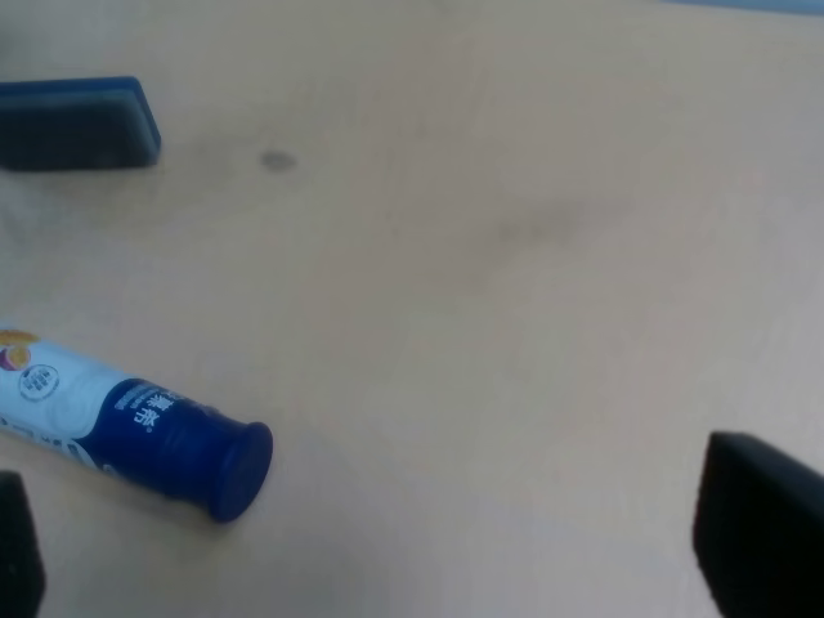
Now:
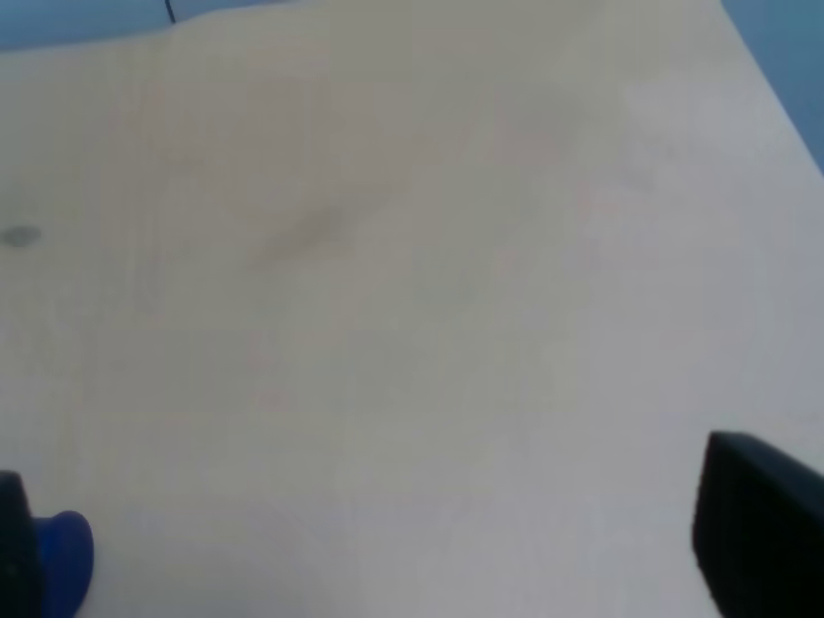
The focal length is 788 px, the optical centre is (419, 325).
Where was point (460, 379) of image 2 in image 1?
[655, 416]
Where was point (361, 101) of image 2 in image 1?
[627, 109]
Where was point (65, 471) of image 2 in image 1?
[263, 385]
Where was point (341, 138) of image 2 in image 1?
[597, 142]
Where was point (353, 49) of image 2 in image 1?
[633, 56]
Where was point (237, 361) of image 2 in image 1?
[439, 331]
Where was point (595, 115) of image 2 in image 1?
out of view
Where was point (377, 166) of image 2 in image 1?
[626, 179]
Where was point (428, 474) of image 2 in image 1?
[596, 500]
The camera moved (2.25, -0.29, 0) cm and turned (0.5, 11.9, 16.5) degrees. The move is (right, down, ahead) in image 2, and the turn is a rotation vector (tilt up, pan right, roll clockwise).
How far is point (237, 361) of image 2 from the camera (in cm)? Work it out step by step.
Match in image 1: (439, 331)
Lens distortion: small
With the camera's turn undone = (439, 331) rotated by (-0.5, -11.9, -16.5) degrees = (278, 356)
Shift in x = 278 − 237 = 41 px
Pixels from centre = 278 − 419 = -141 px
Depth = (focal length × move right − pixels from centre × move ahead) / shift = (788 × 2.25 − (-141) × 0) / 41 = (1773 − 0) / 41 = 1773 / 41 = 43.2 cm
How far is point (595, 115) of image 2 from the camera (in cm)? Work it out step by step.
Match in image 1: out of view, so can't triangulate
Estimated depth ≈ 53.5 cm
